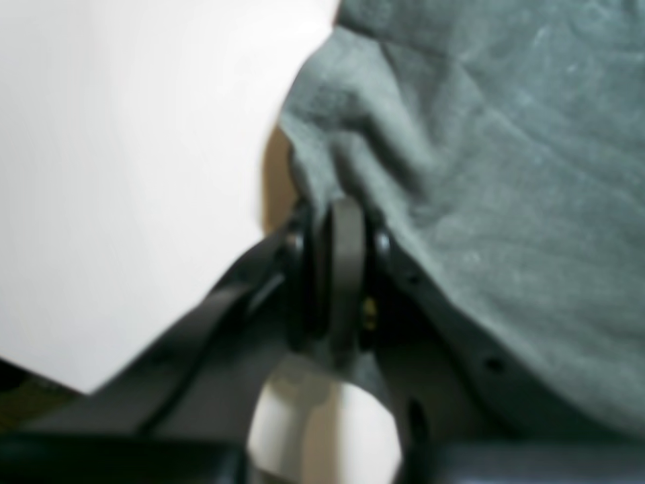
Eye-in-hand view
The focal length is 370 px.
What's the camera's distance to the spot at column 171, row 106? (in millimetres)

118 mm.

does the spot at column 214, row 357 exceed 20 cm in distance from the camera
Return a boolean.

false

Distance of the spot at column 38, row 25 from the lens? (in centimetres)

11.9 cm.

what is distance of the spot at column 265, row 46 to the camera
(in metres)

The camera is 0.121 m from the spot at column 265, row 46.

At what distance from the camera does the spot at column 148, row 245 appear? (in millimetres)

Maybe 114 mm.

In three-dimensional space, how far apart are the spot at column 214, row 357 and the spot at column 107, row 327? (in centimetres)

Looks like 6.4 cm.

